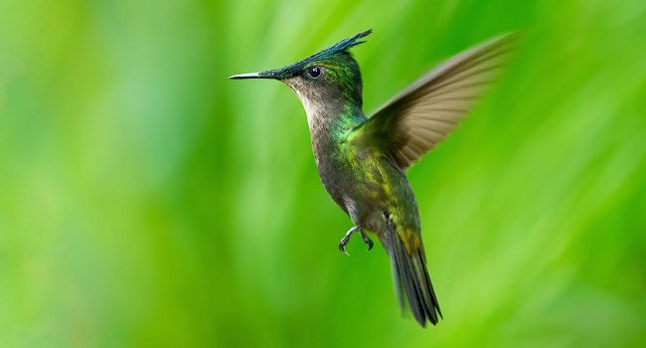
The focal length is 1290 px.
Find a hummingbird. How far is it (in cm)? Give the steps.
Location: (387, 145)
Edge pixels: (369, 32), (419, 324)
Span in pixels = √((419 - 369)² + (324 - 32)²) = 296 px
Actual span ≈ 7.8 cm
Distance from the camera = focal length × actual span / span in pixels = 1290 × 7.8 / 296 = 34.0 cm
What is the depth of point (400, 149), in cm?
35.9
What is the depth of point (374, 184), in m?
0.356
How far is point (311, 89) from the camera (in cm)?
32.4
